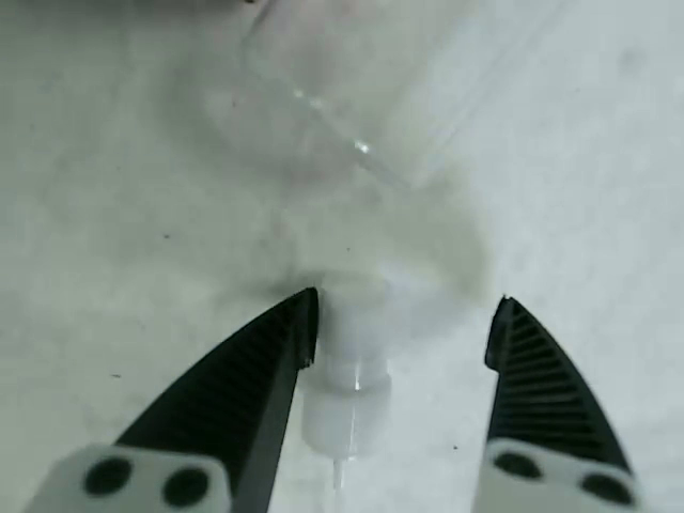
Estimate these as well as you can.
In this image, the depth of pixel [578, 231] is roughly 13.7 centimeters.
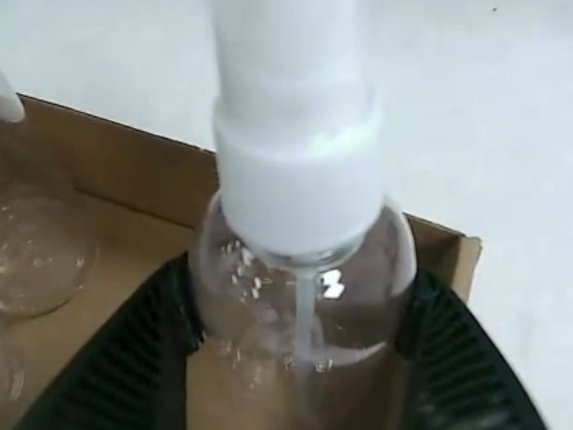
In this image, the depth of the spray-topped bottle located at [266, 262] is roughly 11.1 centimeters.
